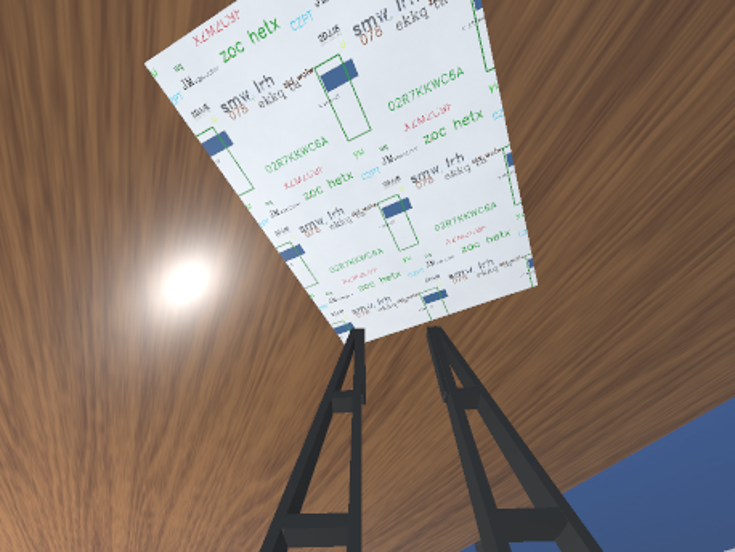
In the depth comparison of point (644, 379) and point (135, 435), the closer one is point (644, 379).
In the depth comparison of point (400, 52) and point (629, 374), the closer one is point (400, 52).
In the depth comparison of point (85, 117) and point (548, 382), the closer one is point (85, 117).
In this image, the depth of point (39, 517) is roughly 0.62 m.
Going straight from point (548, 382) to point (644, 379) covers 0.12 m.
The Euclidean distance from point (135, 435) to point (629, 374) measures 0.67 m.
